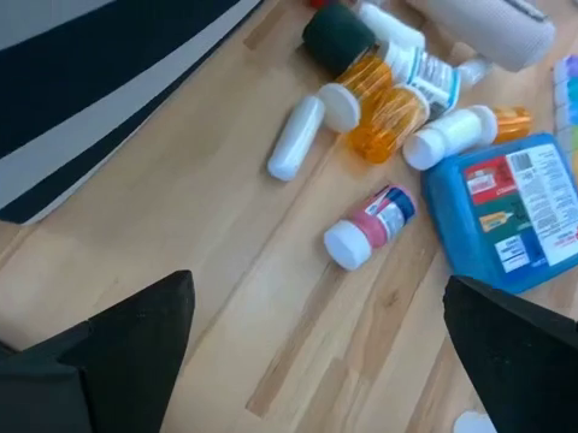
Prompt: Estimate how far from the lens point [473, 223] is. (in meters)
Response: 0.344 meters or so.

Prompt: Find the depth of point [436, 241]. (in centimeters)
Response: The depth is 37.5 centimeters.

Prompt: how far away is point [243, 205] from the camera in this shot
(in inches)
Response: It's about 12.6 inches away.

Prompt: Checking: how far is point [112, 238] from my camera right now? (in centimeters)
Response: About 28.3 centimeters.

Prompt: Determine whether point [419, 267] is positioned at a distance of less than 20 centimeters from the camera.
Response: no

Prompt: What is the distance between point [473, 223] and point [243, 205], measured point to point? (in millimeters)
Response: Roughly 202 millimeters.

